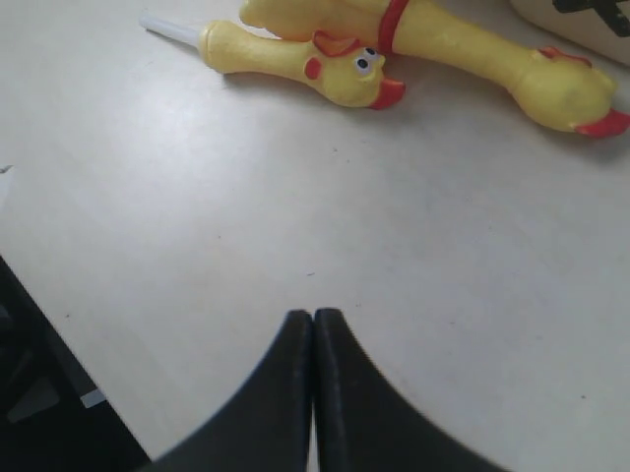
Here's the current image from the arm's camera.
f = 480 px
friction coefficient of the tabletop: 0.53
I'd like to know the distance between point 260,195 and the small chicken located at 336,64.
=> 11.1 cm
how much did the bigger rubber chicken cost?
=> Can't tell its price from a photo.
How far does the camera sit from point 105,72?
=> 44.9 cm
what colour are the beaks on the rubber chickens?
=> red
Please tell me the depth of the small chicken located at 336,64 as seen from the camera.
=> 34.0 cm
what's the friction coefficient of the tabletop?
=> 0.53
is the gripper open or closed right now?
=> It looks closed, with the two dark fingers meeting in the middle.
